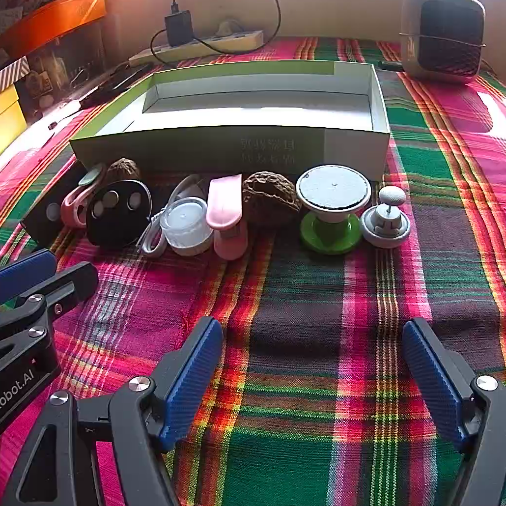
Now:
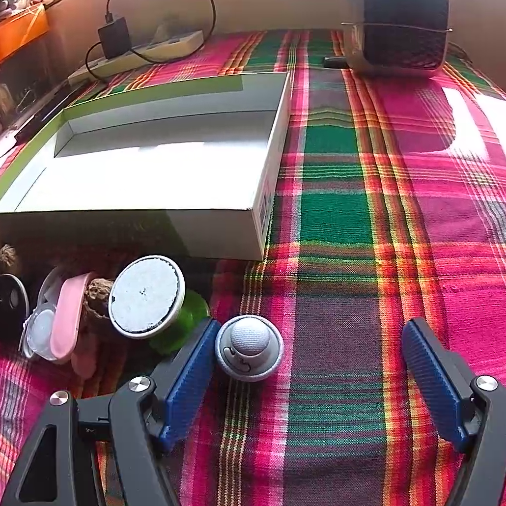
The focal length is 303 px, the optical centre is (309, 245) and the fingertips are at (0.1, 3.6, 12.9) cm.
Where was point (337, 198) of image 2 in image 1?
[422, 151]
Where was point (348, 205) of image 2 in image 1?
[431, 156]
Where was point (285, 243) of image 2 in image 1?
[394, 173]
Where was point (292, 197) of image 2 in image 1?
[390, 147]
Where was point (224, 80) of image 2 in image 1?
[315, 64]
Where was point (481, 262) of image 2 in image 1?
out of view
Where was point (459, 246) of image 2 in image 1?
out of view
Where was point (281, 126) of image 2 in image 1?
[376, 100]
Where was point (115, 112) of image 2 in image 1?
[207, 81]
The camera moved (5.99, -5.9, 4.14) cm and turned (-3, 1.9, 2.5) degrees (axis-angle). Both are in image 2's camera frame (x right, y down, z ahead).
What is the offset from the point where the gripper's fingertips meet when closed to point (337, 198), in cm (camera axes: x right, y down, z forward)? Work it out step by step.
Same point in image 1: (422, 151)
Lens distortion: too large to triangulate
Depth by eye ~ 16.7 cm
Right of the camera = (x - centre x) * depth / focal length = (337 - 309) * 16.7 / 303 = 1.5 cm
Down from the camera = (y - centre y) * depth / focal length = (198 - 245) * 16.7 / 303 = -2.6 cm
Offset = (right, down, depth) - fingertips = (1.5, -2.6, 16.7) - (0.1, 3.6, 12.9) = (1.4, -6.2, 3.8) cm
If I closed now, would that point be between the fingertips? no
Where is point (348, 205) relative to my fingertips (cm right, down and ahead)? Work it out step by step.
Same point in image 1: (431, 156)
Lens distortion: too large to triangulate
Depth by eye ~ 16.5 cm
Right of the camera = (x - centre x) * depth / focal length = (348 - 309) * 16.5 / 303 = 2.1 cm
Down from the camera = (y - centre y) * depth / focal length = (205 - 245) * 16.5 / 303 = -2.2 cm
Offset = (right, down, depth) - fingertips = (2.1, -2.2, 16.5) - (0.1, 3.6, 12.9) = (2.0, -5.8, 3.6) cm
If I closed now, would that point be between the fingertips? no
